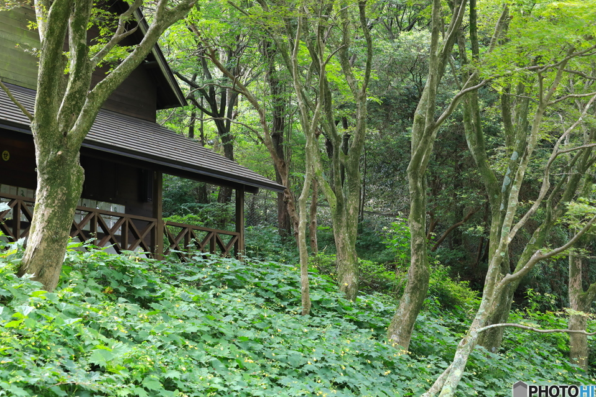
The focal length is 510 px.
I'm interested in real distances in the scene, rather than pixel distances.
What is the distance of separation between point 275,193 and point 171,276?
18.6 meters

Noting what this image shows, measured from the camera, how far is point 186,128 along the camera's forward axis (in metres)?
25.3

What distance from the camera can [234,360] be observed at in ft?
19.2

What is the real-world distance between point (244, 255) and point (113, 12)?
7.22 meters

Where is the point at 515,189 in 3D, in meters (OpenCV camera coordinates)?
(3.28, -0.13, 7.64)

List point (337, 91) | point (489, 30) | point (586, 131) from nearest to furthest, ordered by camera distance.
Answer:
point (489, 30) → point (586, 131) → point (337, 91)

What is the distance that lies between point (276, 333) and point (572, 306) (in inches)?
377

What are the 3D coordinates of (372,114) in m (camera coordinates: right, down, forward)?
(3.15, -3.55, 21.30)

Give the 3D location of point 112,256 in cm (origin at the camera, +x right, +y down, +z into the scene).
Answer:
(-269, 84, 742)

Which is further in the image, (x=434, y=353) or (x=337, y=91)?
(x=337, y=91)

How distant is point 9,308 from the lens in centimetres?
502

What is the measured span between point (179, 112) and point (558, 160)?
15108 mm

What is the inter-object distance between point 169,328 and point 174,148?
7.45m

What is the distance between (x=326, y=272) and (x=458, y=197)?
796 cm

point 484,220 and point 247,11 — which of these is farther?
point 484,220

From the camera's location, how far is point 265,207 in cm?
2624

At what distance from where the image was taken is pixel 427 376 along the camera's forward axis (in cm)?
756

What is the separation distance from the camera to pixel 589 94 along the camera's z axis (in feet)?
23.7

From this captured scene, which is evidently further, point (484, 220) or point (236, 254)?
point (484, 220)

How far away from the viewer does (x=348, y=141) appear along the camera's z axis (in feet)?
66.7

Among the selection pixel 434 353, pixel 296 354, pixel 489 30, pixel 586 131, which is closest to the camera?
pixel 296 354

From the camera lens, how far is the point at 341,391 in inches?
236

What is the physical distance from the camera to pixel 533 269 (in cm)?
1801
